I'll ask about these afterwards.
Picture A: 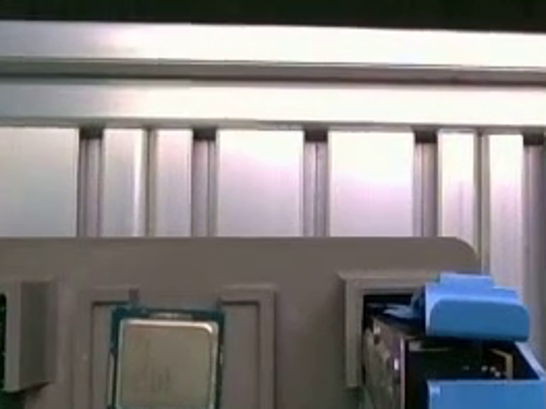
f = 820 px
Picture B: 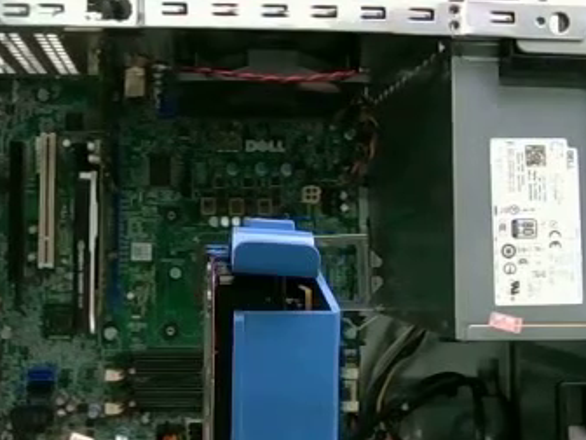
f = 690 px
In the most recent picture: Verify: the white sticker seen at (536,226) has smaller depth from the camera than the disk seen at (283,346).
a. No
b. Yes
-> a.
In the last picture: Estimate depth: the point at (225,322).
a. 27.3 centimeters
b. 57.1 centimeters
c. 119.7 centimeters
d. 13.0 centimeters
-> d.
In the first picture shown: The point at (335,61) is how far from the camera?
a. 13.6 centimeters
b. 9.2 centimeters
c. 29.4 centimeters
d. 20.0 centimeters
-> c.
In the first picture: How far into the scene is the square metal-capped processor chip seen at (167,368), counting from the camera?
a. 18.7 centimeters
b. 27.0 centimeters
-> b.
